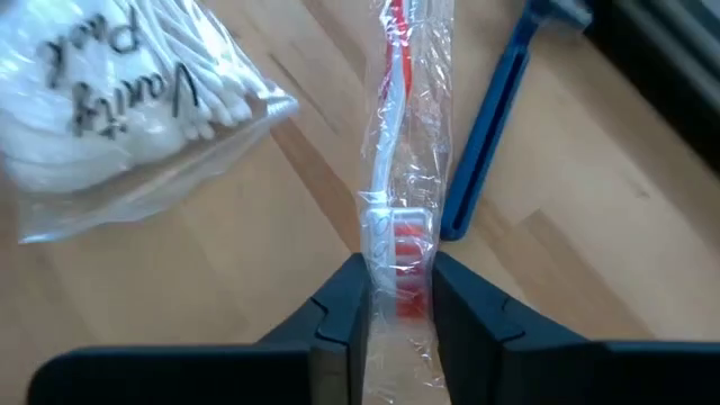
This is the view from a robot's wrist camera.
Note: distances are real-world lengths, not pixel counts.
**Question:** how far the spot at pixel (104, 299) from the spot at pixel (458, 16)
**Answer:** That's roughly 18.0 cm.

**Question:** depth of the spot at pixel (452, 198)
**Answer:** The camera is 13.2 cm from the spot at pixel (452, 198).

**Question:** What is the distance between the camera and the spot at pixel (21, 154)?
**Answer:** About 11.5 cm from the camera.

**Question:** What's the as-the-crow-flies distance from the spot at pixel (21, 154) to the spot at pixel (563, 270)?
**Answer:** Approximately 19.0 cm.

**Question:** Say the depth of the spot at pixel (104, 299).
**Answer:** It's about 12.6 cm away.

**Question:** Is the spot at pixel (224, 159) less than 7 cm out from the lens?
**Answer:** No.

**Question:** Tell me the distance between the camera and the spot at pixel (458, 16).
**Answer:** 16.0 cm from the camera.

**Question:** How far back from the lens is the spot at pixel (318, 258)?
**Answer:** 13.3 cm.

